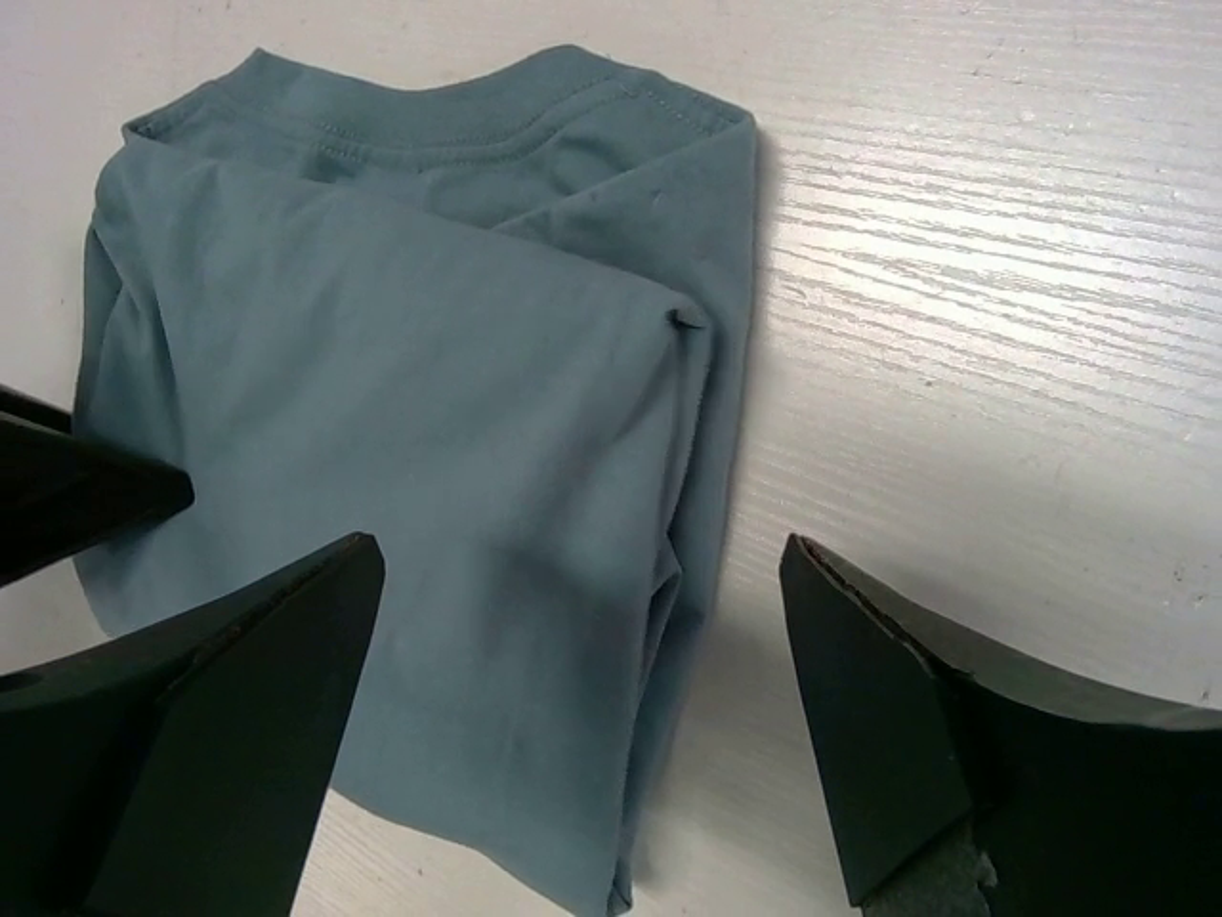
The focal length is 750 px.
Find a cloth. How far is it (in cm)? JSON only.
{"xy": [434, 319], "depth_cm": 24.2}
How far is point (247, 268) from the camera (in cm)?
27.9
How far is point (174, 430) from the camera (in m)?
0.301
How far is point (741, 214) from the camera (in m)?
0.206
